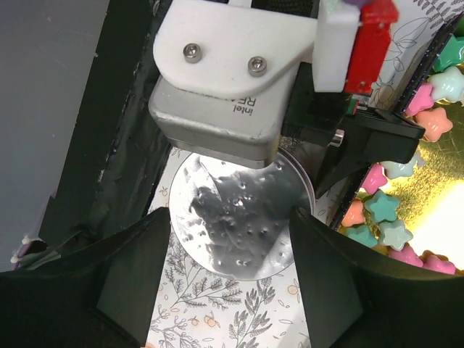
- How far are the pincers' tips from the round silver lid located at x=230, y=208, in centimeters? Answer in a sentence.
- Measured at the fingertips, my distance to the round silver lid located at x=230, y=208 is 1.3 centimeters.
